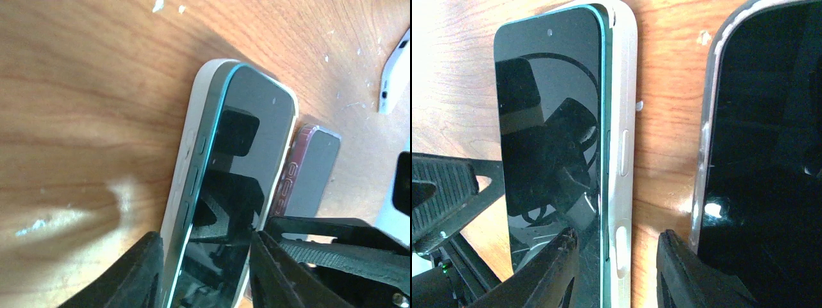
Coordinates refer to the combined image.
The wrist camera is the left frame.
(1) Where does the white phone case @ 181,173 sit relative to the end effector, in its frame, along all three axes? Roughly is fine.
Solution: left 10 millimetres; up 20 millimetres; forward 20 millimetres
